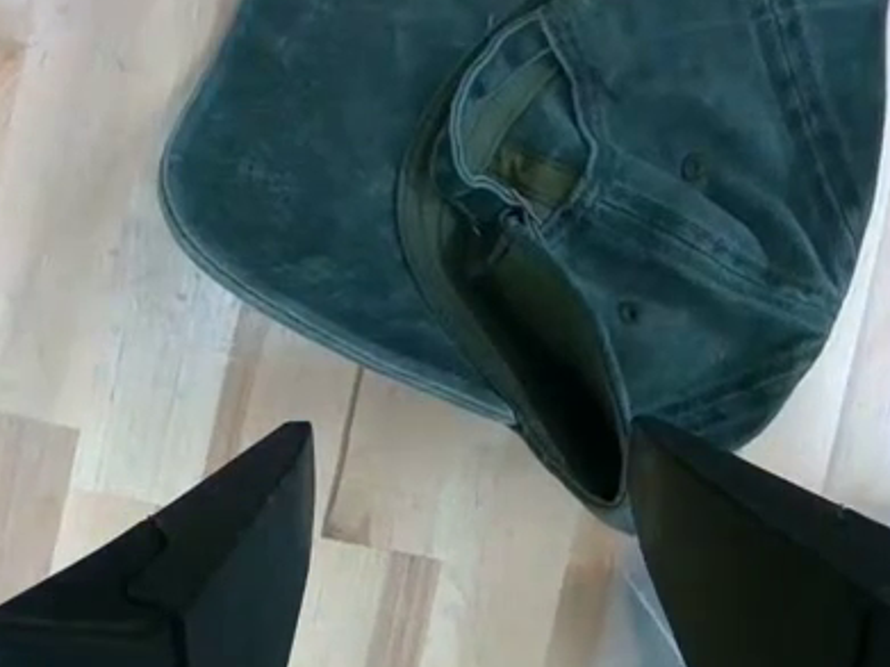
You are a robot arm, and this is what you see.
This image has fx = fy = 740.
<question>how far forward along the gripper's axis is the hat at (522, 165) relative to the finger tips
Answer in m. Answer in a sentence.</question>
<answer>The remaining forward travel before the fingers are even with the hat at (522, 165) is 0.164 meters.</answer>
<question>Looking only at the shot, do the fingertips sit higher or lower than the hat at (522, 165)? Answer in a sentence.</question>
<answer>The fingertips are lower in the shot.</answer>
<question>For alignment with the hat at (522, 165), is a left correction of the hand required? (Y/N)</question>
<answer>N</answer>
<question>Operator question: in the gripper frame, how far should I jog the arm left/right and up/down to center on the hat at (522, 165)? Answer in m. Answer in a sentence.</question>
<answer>To center the hat at (522, 165) on the tool axis, the gripper moves 0.026 meters to the right and 0.021 meters up.</answer>
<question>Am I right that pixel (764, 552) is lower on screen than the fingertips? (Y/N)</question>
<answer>Y.</answer>
